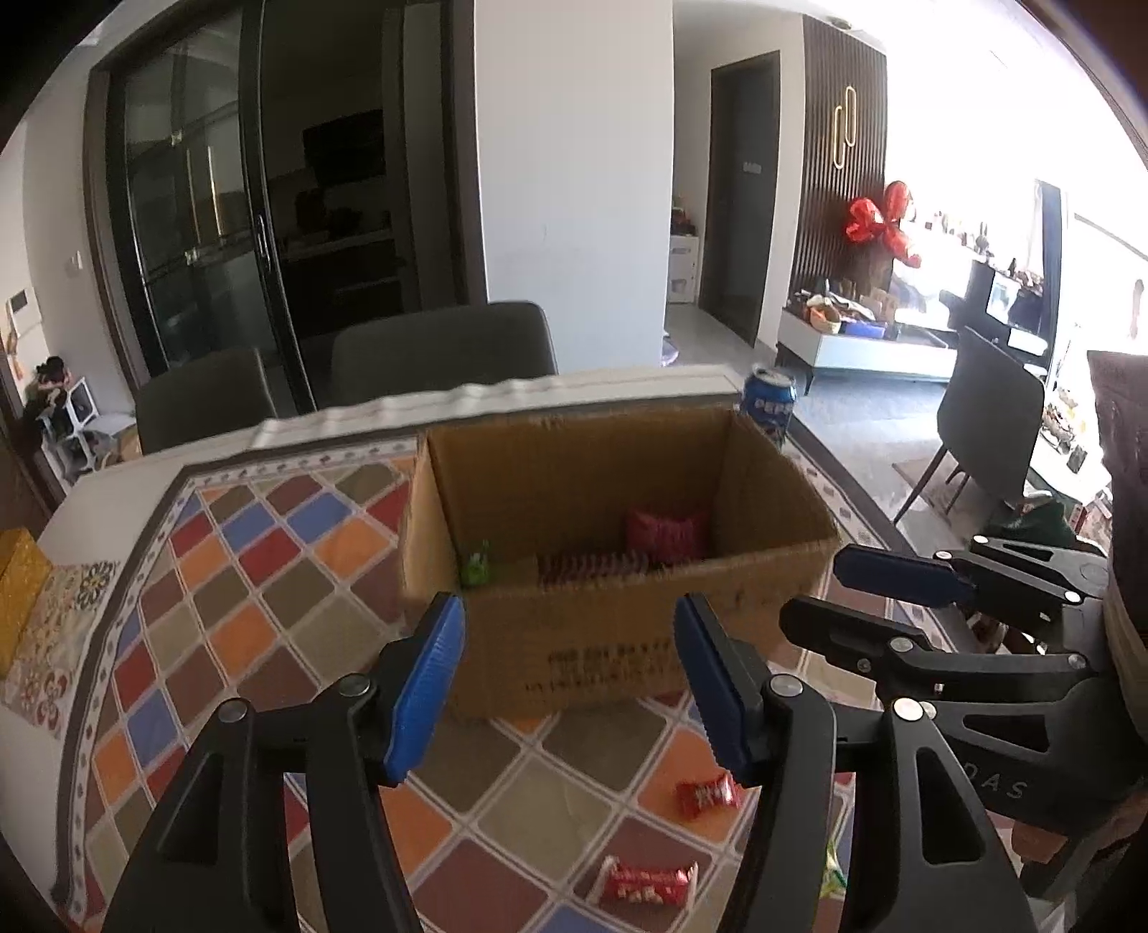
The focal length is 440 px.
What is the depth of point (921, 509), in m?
1.473
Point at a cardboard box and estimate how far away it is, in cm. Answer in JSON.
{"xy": [528, 484], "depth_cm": 32.5}
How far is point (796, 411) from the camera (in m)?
2.041
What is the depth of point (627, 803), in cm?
23.2
